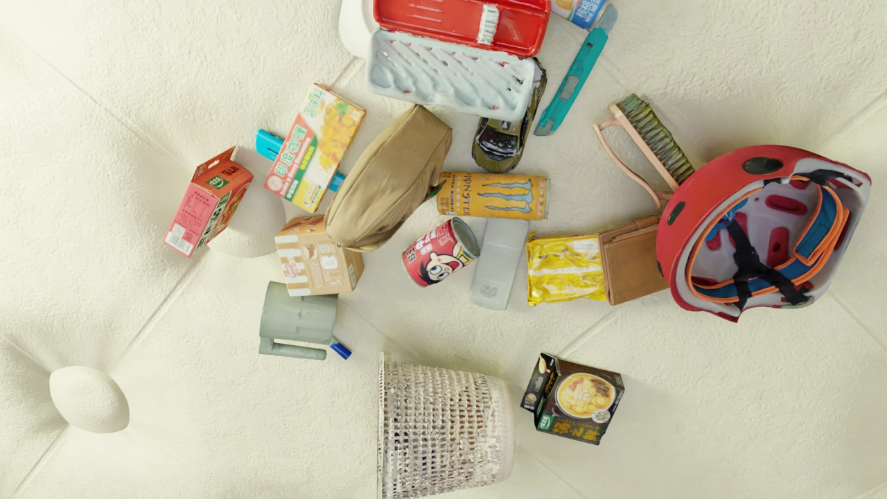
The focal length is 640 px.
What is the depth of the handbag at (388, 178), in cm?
77.5
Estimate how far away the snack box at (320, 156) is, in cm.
84.8
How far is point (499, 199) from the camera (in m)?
0.807
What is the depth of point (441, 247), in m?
0.847
